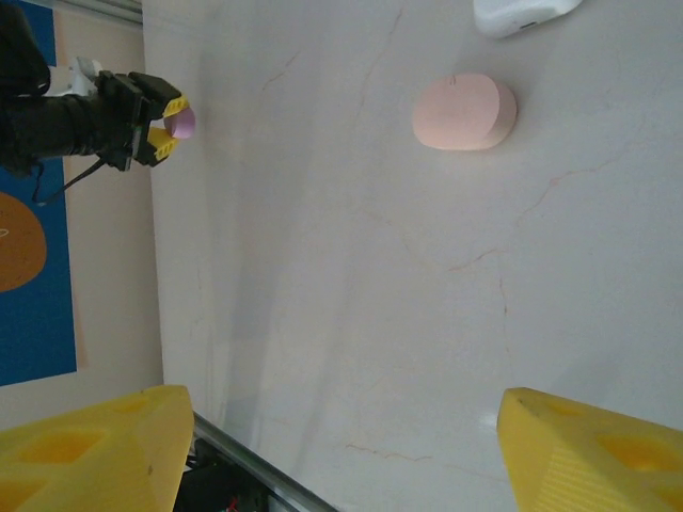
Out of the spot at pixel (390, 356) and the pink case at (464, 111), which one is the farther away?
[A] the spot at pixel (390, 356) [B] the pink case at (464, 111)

A

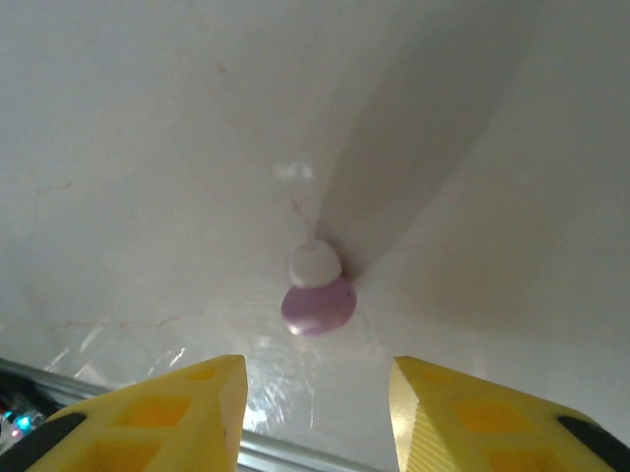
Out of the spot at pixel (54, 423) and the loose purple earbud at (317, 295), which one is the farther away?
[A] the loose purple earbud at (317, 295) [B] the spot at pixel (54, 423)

A

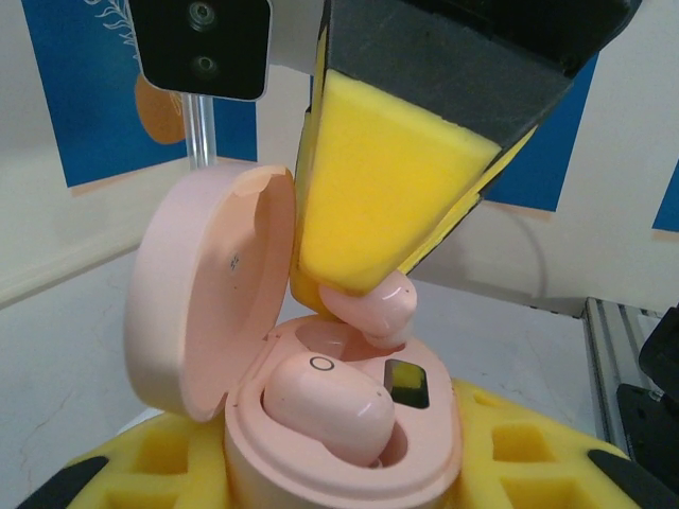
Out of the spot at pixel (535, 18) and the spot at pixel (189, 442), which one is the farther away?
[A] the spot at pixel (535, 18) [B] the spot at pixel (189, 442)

A

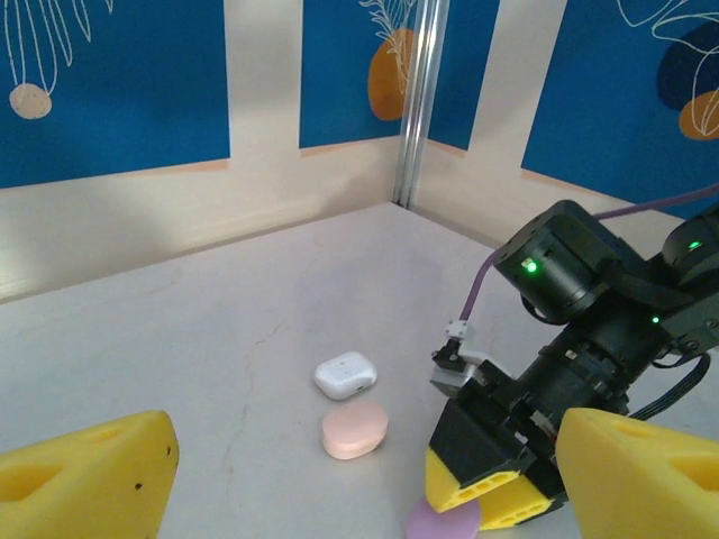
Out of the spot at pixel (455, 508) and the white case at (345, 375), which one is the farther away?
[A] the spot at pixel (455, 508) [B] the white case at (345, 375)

B

